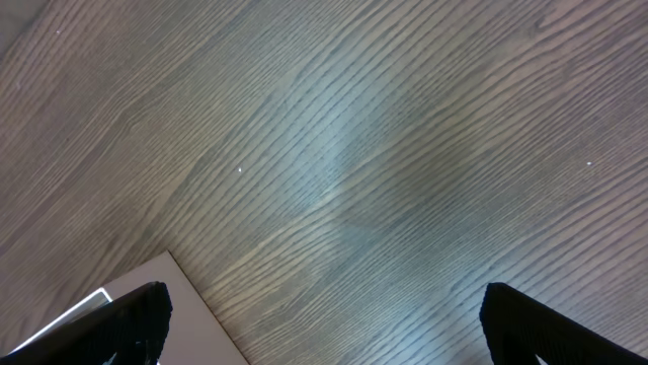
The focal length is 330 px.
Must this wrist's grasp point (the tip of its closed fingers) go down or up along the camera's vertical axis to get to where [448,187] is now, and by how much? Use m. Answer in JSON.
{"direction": "up", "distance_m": 0.029}

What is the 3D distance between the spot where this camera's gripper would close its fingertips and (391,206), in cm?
26.9

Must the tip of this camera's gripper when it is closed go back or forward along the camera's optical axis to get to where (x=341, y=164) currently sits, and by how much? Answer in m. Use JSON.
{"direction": "forward", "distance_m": 0.260}

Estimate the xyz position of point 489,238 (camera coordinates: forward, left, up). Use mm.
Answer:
(343, -176, -60)

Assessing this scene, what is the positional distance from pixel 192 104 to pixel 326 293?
0.861 feet

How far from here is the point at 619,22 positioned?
0.991 ft

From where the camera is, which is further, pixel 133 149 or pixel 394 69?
pixel 133 149

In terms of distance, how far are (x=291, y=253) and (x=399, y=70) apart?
0.756ft

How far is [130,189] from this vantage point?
1.295ft

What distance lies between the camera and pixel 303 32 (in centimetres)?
34.3

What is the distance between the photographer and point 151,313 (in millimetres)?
87

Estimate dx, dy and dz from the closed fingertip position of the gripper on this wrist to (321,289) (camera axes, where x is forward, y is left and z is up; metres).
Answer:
(0.281, -0.001, -0.089)

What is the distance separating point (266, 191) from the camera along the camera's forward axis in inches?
14.59

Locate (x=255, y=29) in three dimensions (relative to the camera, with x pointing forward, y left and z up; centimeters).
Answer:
(35.0, 7.0, 16.2)

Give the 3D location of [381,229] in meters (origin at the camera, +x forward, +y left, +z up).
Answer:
(0.357, -0.065, -0.053)

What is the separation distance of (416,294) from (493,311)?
292 mm

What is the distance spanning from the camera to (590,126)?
316 mm

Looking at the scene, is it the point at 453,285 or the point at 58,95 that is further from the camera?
the point at 58,95

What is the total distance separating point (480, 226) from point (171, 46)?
0.39 meters

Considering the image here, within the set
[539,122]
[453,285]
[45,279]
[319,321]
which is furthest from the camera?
[45,279]

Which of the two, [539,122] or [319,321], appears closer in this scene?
[539,122]

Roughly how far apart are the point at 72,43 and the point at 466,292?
0.53 m

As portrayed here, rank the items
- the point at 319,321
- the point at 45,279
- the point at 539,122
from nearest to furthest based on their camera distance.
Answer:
the point at 539,122 < the point at 319,321 < the point at 45,279

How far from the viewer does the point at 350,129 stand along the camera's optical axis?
349 millimetres

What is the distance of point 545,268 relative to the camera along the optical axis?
338mm

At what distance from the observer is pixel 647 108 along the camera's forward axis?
308 millimetres

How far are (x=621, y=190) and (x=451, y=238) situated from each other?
0.17 m
